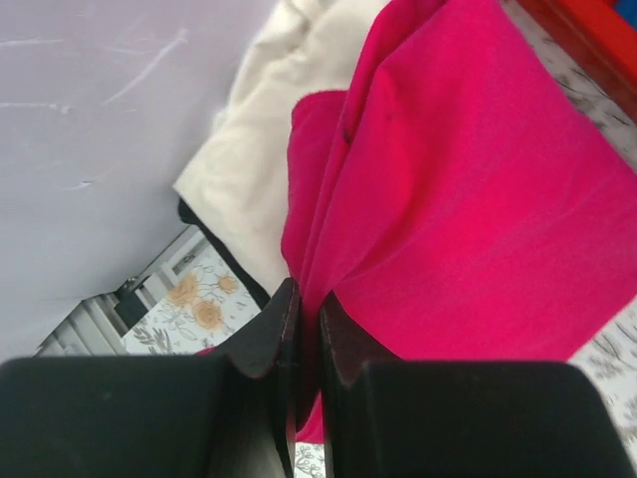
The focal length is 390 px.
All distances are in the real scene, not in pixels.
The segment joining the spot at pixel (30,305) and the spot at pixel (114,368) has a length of 39.4 centimetres.
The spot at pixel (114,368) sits 3.3 centimetres from the camera.
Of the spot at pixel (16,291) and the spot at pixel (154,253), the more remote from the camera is the spot at pixel (154,253).
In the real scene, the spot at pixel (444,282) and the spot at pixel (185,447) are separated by 16.9 centimetres, point to point.
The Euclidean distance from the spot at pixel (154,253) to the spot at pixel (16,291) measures 13.6 centimetres.
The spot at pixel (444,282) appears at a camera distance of 18.4 centimetres.
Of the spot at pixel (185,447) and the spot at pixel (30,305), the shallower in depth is the spot at pixel (185,447).
